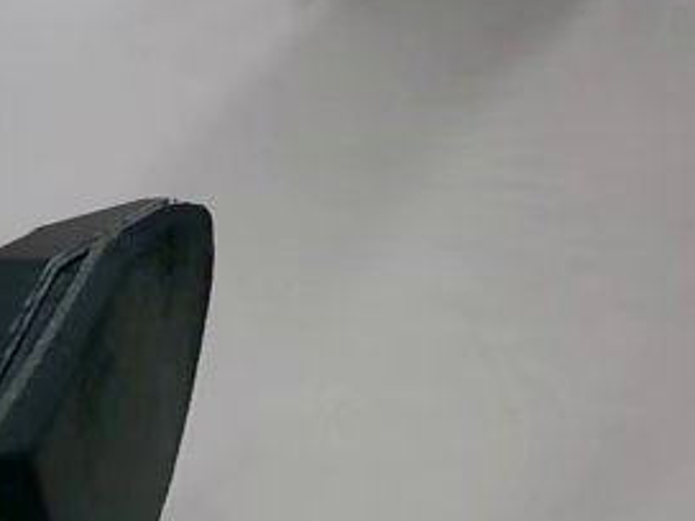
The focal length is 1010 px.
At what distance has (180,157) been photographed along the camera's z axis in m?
0.248

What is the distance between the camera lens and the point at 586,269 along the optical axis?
23.1cm

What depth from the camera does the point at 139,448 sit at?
7.8cm

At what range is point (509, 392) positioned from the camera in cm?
20.6

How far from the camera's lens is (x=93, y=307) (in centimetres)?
7.2

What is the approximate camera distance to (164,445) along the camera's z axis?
0.086 m

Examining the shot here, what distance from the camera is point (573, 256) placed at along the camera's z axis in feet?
0.767

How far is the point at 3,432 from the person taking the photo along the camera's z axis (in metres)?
0.062

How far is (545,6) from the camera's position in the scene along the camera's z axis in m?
0.307

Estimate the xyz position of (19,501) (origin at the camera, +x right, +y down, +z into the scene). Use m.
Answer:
(-0.019, 0.014, 0.063)
